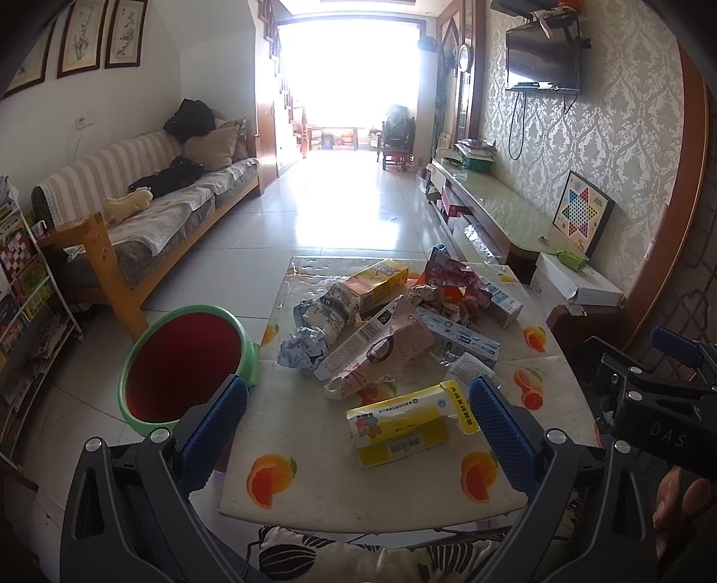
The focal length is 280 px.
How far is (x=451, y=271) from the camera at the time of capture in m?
0.475

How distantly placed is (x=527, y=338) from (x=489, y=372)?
190 mm

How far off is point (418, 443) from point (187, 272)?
151.3cm

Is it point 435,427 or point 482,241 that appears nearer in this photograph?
point 435,427

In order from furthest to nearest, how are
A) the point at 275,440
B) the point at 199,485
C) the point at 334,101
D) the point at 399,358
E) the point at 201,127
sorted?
the point at 334,101 → the point at 201,127 → the point at 399,358 → the point at 275,440 → the point at 199,485

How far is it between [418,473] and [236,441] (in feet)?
0.732

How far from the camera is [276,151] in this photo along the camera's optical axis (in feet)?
8.646

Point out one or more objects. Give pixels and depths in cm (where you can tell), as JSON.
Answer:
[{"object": "pink carton", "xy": [377, 351], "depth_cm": 33.2}, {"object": "crumpled paper ball", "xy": [300, 351], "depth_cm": 34.9}, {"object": "orange-yellow box", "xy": [374, 280], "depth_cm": 49.6}, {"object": "book rack", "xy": [23, 310]}, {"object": "striped sofa", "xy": [169, 211], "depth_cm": 108.2}, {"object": "patterned fabric", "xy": [341, 556]}]

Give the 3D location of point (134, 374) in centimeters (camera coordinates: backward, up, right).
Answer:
(-33.7, -12.2, -37.7)

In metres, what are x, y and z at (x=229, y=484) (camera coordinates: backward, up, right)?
(-0.241, -0.210, -0.149)

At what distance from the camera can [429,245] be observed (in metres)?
1.637

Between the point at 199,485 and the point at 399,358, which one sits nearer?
the point at 199,485

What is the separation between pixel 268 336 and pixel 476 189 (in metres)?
1.366

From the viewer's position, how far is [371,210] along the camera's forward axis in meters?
2.050

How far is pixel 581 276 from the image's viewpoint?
2.257 ft

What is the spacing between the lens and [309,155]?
13.027 feet

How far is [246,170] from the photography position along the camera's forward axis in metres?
1.875

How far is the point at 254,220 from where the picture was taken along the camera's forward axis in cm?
187.0
